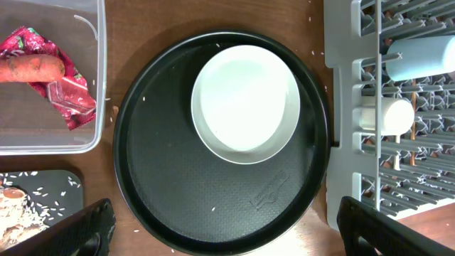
Estimate the vertical offset, in the end effector's frame, from the end-effector axis to the carrot. Measure in cm.
1.9 up
How far does the red wrapper lie from the point of view of this shot? Measure in cm. Just the number.
29.3
State the distance between the gripper fingertips and the round black tray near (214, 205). Measure in cm. Just the number.
29.9
